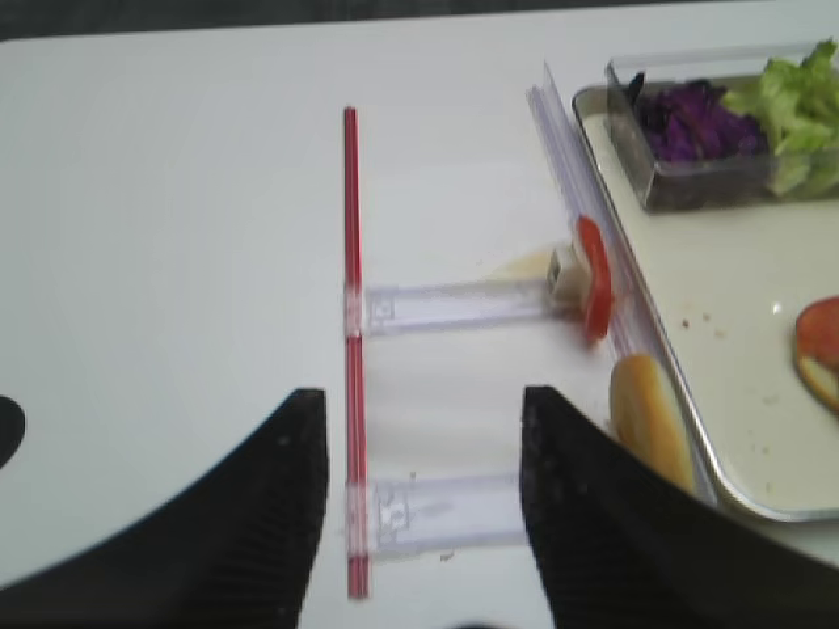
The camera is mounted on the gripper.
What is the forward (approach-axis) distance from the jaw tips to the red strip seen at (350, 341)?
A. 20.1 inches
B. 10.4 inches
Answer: B. 10.4 inches
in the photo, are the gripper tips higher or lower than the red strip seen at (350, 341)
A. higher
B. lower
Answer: B. lower
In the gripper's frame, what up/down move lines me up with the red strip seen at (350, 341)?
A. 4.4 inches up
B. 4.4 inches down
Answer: B. 4.4 inches down
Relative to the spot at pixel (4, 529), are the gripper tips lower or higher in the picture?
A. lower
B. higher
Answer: B. higher
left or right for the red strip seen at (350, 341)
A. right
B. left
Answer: B. left
